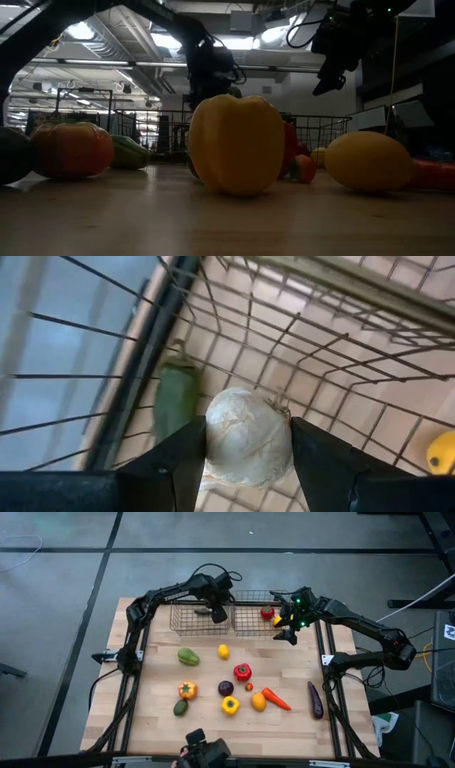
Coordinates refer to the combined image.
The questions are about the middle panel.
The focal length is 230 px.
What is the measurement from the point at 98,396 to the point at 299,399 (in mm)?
192

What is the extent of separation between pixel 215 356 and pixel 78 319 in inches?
5.45

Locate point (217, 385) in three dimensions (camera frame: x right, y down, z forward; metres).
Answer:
(-0.012, 0.000, 0.218)

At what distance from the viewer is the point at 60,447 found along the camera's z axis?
9.38 inches

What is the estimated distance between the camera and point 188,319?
0.211 metres

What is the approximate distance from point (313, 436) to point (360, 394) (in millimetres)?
150

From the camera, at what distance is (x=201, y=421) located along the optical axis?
0.320ft

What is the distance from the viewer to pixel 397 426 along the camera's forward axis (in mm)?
203

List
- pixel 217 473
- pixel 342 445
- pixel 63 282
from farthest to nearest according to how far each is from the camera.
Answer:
1. pixel 63 282
2. pixel 217 473
3. pixel 342 445

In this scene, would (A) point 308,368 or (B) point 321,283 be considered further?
(A) point 308,368

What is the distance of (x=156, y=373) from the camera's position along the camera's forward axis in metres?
0.217

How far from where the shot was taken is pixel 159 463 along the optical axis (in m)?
0.063

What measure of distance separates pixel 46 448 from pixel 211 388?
0.190 meters

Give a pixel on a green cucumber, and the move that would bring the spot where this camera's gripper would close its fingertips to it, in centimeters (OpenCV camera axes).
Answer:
(175, 399), offset (-5.4, -0.8, 7.8)

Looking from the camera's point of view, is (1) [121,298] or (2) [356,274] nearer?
(2) [356,274]

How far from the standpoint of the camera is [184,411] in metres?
0.190

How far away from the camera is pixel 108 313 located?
0.707 feet

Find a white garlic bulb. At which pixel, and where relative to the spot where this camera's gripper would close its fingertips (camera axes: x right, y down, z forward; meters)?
(248, 437), offset (-0.002, 0.001, -0.016)

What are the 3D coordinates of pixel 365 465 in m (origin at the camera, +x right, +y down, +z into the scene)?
(0.037, 0.021, 0.061)
